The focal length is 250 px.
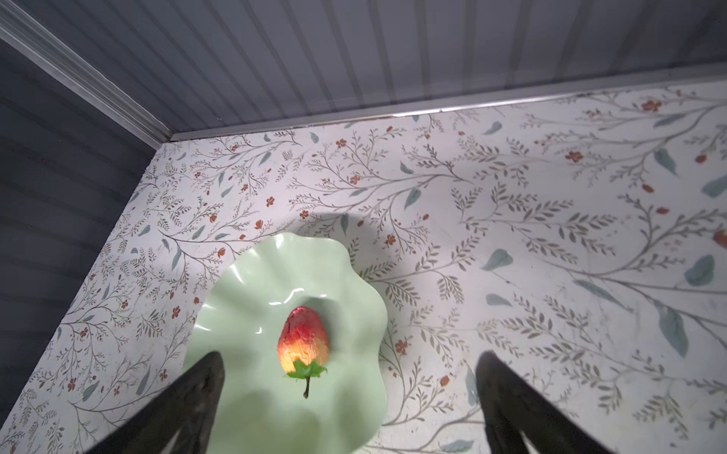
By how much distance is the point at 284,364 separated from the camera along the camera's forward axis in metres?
0.25

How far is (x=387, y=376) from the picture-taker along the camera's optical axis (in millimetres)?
259

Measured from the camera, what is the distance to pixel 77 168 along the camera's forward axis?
0.53m

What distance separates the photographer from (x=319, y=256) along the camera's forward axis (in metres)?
0.29

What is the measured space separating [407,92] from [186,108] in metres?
0.48

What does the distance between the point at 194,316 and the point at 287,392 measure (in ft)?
0.62

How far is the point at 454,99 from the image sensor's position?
38.5 cm

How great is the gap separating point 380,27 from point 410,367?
386 millimetres

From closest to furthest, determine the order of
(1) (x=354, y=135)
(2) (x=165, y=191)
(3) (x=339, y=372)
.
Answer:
(3) (x=339, y=372)
(1) (x=354, y=135)
(2) (x=165, y=191)

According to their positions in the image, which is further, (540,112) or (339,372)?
(540,112)

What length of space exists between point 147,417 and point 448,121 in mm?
392

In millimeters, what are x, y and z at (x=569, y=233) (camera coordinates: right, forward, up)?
(218, 255, -11)

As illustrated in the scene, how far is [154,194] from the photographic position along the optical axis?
1.775 ft

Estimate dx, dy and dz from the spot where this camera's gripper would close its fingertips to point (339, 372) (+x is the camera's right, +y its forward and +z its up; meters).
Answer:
(-0.012, 0.179, -0.101)

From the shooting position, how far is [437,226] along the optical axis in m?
0.30

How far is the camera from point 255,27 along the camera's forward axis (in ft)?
1.22

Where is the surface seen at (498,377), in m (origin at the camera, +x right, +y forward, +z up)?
(0.046, 0.080, -0.046)

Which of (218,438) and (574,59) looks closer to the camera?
(218,438)

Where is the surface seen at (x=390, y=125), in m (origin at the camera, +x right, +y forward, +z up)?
(0.060, 0.392, 0.138)

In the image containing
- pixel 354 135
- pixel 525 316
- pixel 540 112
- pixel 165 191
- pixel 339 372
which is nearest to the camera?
pixel 525 316

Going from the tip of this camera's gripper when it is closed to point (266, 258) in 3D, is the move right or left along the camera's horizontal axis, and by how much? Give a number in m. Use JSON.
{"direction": "left", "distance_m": 0.101}

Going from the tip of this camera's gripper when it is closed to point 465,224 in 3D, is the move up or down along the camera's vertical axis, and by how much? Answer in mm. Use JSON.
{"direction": "up", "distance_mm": 48}

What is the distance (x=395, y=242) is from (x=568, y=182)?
7.66 inches

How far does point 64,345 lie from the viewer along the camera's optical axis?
0.45m

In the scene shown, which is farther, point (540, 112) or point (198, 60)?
point (198, 60)

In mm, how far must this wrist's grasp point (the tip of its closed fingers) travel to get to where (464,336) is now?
200

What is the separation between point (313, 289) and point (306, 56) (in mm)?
329
